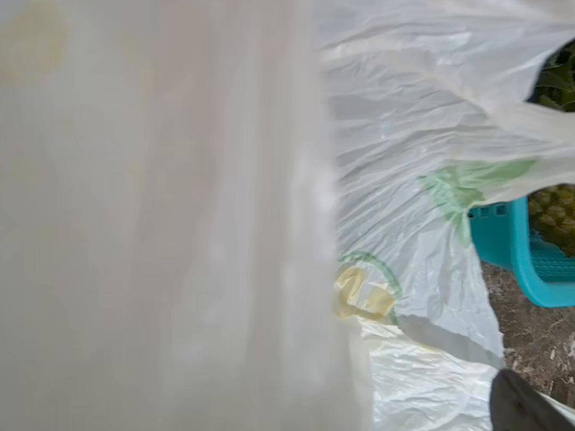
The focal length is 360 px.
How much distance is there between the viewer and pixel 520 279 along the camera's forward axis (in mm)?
173

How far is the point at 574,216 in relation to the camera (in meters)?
0.290

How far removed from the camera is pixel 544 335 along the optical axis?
14.91 inches

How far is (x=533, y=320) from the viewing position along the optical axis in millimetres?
371

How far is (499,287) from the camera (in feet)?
1.136

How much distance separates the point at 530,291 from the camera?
176 mm
